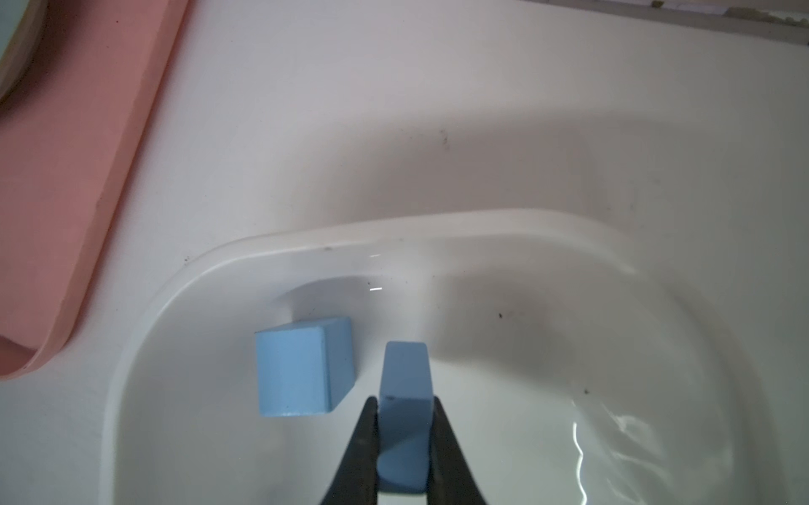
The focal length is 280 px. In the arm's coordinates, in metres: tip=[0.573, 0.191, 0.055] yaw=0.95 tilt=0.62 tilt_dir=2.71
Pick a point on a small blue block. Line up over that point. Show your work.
Small blue block: at (405, 390)
Where the gripper would land: (404, 411)
Error right in the image ≈ 0.002 m
Error up in the image ≈ 0.011 m
Image right, in the arm's axes = (cos(yaw), sin(yaw)) = (cos(0.95), sin(0.95)) = (0.582, 0.813)
Image up, in the arm's axes = (-sin(yaw), cos(yaw)) = (-0.813, 0.582)
Move = error right * image right + error up * image up = 0.002 * (0.582, 0.813) + 0.011 * (-0.813, 0.582) = (-0.008, 0.008) m
New position = tip + move = (0.573, 0.191) + (-0.008, 0.008) = (0.565, 0.199) m
Length of the move = sqrt((-0.008)^2 + 0.008^2) = 0.011 m
Lined up before the move (within 0.02 m)? 0.011 < 0.02, so yes
